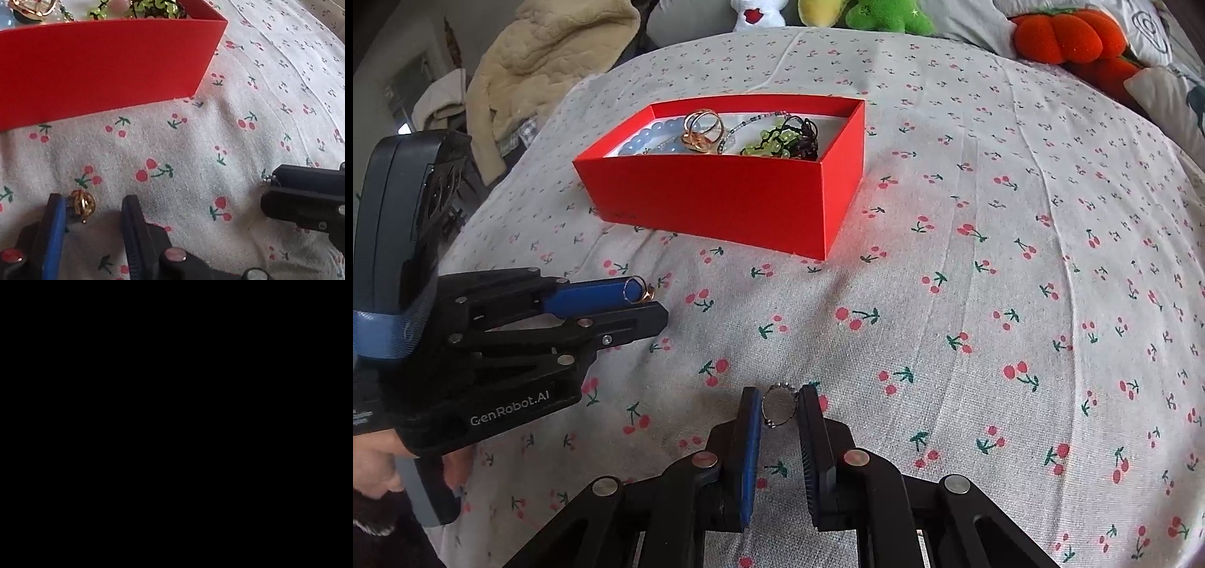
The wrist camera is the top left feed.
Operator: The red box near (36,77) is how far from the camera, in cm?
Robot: 10.4 cm
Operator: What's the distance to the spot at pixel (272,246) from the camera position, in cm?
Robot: 12.9 cm
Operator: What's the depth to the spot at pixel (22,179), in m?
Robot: 0.108 m
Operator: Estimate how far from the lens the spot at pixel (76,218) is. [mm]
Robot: 109 mm
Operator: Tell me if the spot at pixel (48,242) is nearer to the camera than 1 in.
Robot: No
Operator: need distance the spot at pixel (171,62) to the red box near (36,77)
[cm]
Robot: 7.0 cm
